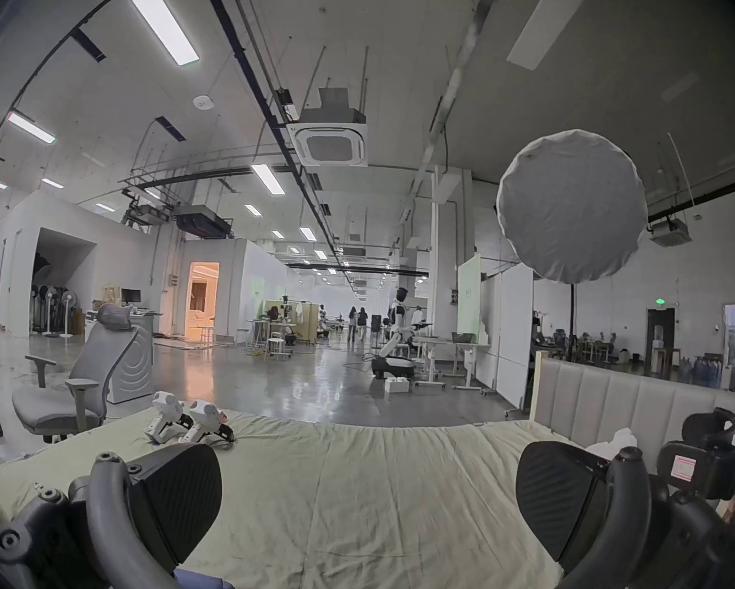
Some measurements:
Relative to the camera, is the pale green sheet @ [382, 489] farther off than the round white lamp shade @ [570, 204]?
No.
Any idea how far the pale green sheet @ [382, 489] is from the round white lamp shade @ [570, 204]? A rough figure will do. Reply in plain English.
The distance is about 1.5 meters.
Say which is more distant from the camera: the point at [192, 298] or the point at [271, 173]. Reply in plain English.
The point at [192, 298], I'd say.
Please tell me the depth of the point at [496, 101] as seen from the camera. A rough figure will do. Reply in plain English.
Roughly 3.7 meters.
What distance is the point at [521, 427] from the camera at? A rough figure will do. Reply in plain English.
1.1 meters.
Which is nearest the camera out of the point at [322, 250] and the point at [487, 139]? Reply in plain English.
The point at [487, 139] is nearer the lens.
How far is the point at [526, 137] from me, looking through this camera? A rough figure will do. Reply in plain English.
The camera is 4.3 meters from the point at [526, 137].
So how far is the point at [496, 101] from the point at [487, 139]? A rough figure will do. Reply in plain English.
Approximately 1.1 meters.
